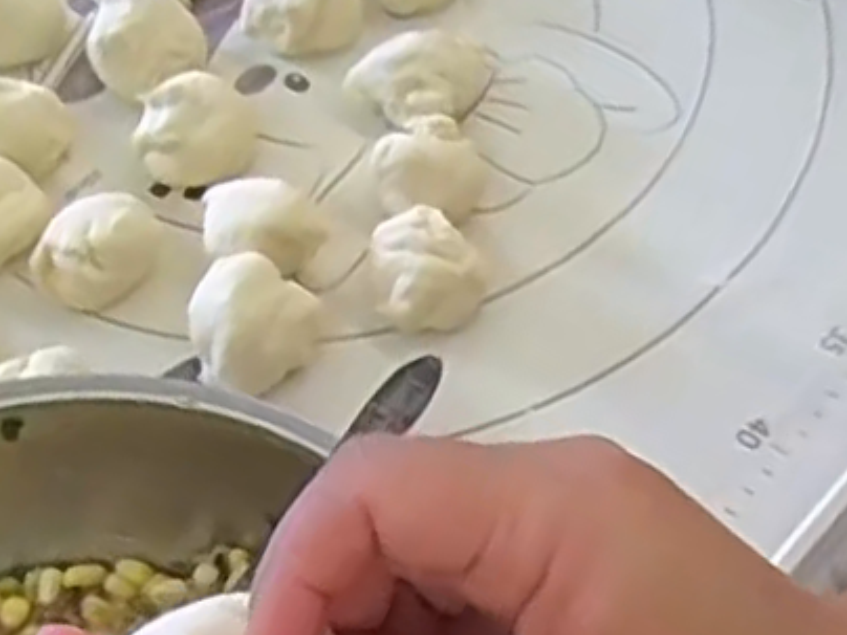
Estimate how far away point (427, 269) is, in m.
0.46
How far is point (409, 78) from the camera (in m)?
0.51
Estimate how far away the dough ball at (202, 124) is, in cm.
50.9
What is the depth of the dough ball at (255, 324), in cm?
45.2
